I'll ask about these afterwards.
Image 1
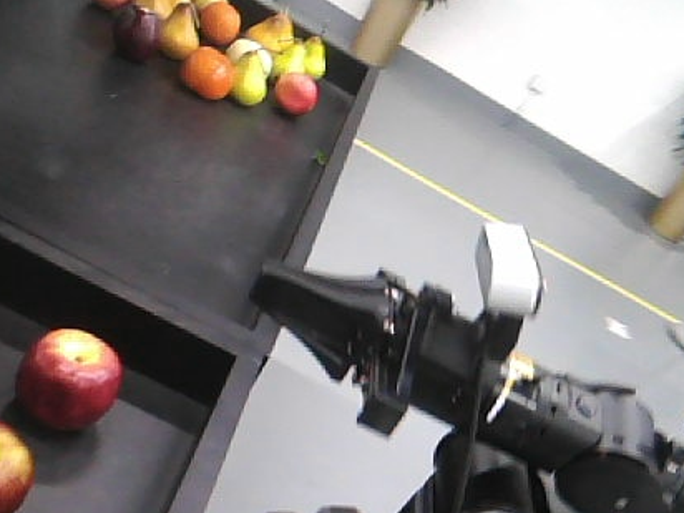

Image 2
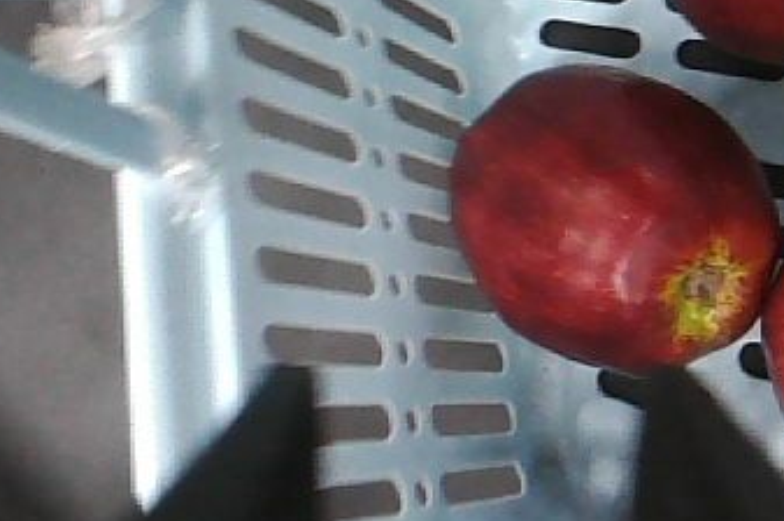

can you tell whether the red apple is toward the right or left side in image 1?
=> left
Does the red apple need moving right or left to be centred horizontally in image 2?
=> left
